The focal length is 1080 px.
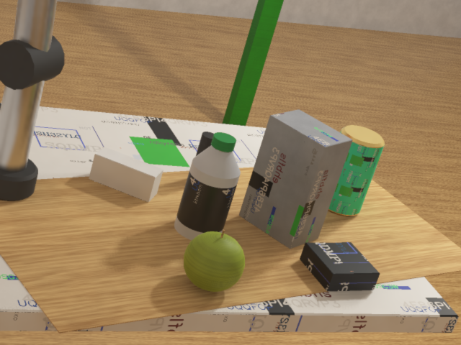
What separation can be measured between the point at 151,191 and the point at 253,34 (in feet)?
6.085

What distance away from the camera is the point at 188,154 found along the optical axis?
5.386ft

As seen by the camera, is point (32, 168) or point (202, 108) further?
point (202, 108)

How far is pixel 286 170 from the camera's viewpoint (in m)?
1.435

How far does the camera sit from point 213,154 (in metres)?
1.369

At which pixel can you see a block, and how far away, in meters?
(125, 174), 1.458 meters

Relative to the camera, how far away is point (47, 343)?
7.091ft

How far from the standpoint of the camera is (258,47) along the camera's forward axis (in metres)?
3.266

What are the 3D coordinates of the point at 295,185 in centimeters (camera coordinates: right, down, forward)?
(8.6, 1.7, 142.9)

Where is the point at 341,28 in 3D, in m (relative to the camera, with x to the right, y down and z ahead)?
(0.487, -0.636, 4.765)

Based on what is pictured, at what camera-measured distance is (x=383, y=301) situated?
1398mm

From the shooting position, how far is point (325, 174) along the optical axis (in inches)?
56.14

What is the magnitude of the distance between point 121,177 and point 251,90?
190.1 cm

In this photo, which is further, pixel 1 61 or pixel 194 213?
pixel 194 213

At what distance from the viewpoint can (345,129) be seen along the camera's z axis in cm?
156.5

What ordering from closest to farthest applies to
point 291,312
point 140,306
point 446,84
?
point 140,306
point 291,312
point 446,84

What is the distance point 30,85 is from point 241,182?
41.2 cm

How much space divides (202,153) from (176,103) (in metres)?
2.106
